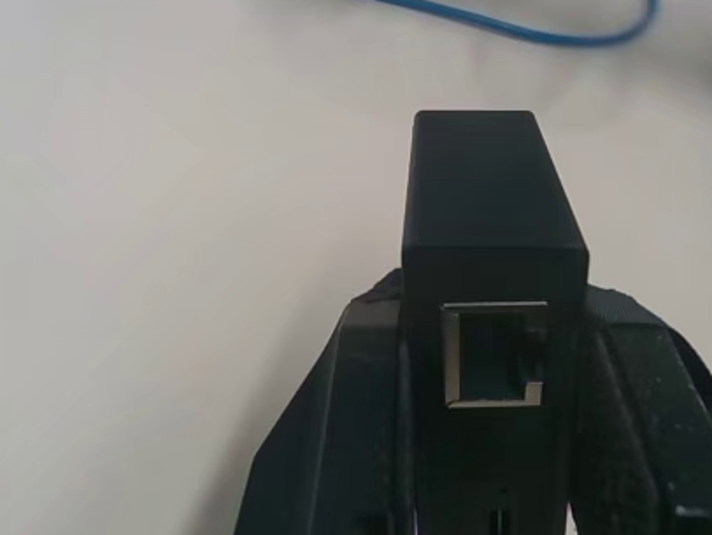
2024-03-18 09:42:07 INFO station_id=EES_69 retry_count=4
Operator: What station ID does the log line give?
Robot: EES_69
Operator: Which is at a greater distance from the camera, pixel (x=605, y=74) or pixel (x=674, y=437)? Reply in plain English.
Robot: Of pixel (x=605, y=74) and pixel (x=674, y=437), the more remote from the camera is pixel (x=605, y=74).
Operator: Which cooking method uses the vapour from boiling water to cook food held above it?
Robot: Steaming
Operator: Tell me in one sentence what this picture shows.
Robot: A black block with a square, metal-rimmed opening sits between dark gripper fingers above a pale surface, with a blue cable at the top.
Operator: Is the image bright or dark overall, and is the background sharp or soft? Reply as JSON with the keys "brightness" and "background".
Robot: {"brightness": "bright", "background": "soft"}
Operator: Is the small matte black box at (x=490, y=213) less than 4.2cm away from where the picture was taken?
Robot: no
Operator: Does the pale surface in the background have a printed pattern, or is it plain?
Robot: Plain, no printed pattern
